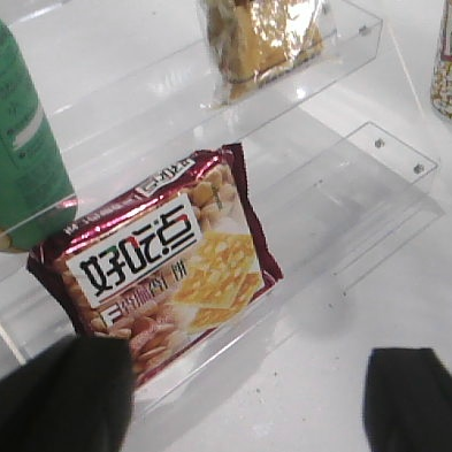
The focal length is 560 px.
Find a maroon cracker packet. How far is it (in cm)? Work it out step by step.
Position in the image: (158, 267)
Endpoints: (74, 325), (248, 203)
Size in the image = √((248 - 74)² + (325 - 203)²) = 213 px
Real size ≈ 13.3 cm
Distance from the camera = focal length × real size / size in the image = 560 × 13.3 / 213 = 35.0 cm
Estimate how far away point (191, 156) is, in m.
0.355
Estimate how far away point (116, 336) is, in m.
0.339
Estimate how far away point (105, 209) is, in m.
0.328
